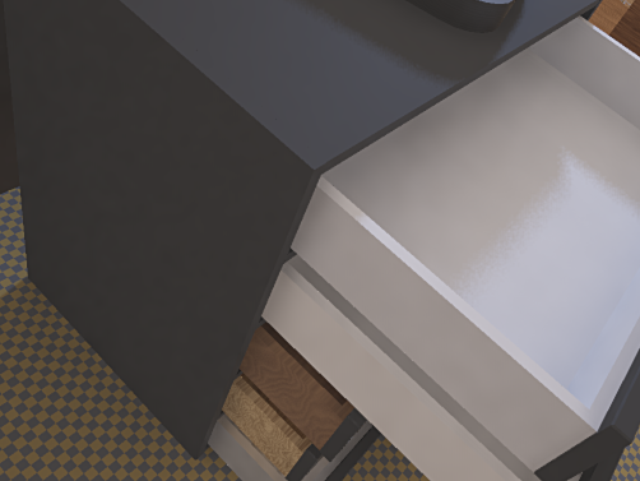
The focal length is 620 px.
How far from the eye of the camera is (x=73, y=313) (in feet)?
2.151

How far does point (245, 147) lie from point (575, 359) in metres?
0.249

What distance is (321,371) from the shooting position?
431 millimetres

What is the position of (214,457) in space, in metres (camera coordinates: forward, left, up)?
(0.636, 0.106, -0.219)

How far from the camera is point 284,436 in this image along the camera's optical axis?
51.4 cm

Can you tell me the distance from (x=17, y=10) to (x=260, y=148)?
0.758 ft

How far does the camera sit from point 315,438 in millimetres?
482

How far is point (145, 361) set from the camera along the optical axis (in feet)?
1.929

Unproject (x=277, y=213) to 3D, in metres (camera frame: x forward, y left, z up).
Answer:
(0.351, 0.024, 0.015)

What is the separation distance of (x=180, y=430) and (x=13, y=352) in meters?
0.190

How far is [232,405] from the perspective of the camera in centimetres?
55.1

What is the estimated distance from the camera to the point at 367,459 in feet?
2.229

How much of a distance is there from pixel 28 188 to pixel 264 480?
34.4 cm

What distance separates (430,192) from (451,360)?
15.4 centimetres

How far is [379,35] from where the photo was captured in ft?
1.363

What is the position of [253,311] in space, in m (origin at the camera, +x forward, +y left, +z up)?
(0.419, 0.045, -0.048)

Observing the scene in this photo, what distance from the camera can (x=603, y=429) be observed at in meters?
0.290
